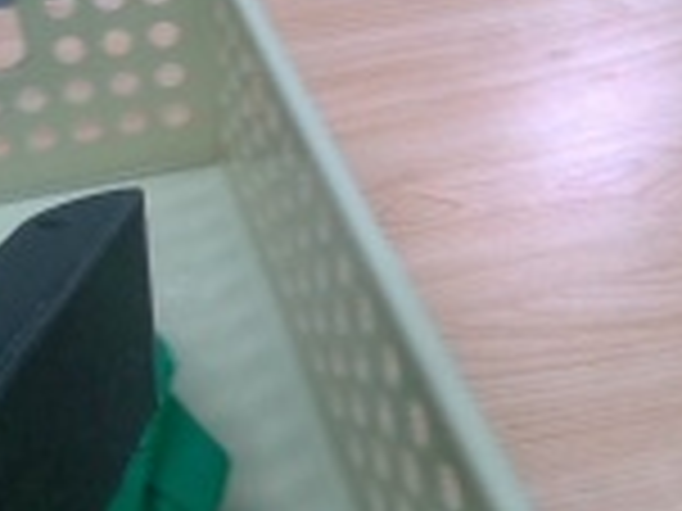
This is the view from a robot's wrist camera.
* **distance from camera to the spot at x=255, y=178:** 29.5 cm
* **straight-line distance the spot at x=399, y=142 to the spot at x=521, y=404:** 12.3 cm
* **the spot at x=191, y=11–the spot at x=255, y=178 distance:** 6.1 cm
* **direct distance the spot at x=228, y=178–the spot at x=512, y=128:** 10.9 cm
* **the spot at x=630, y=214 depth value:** 33.1 cm
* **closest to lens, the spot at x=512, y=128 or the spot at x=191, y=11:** the spot at x=191, y=11
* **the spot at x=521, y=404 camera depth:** 27.5 cm
